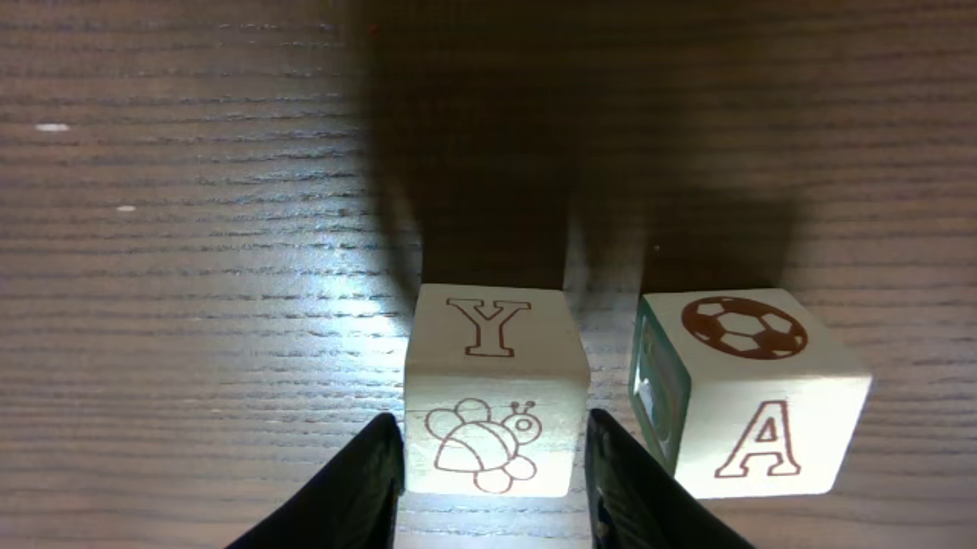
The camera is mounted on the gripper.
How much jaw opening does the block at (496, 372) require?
3 centimeters
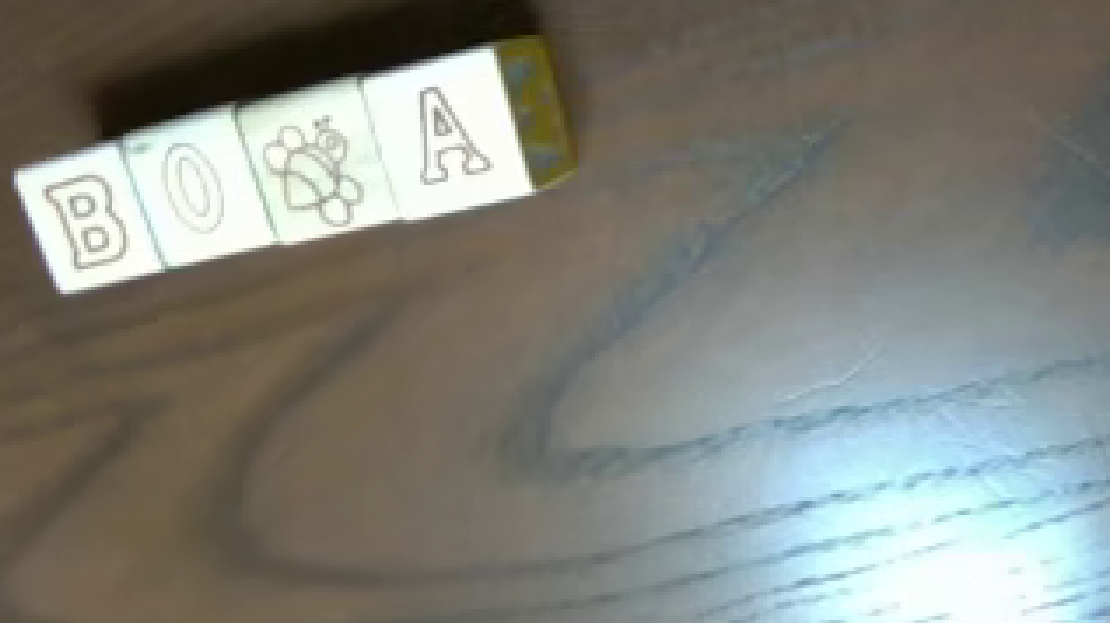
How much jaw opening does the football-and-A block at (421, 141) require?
3 centimeters
